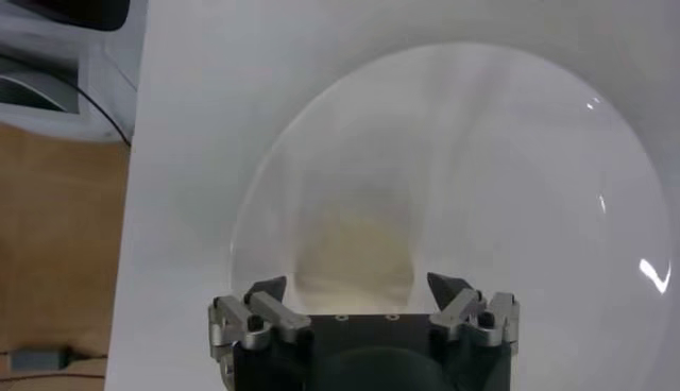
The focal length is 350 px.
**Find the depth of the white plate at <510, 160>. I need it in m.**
0.250 metres

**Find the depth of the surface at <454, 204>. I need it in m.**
0.250 metres

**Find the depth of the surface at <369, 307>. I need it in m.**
0.248 metres

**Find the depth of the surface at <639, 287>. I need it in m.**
0.266 metres

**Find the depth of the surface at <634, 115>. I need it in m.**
0.267 metres

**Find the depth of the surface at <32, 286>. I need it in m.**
0.921 metres

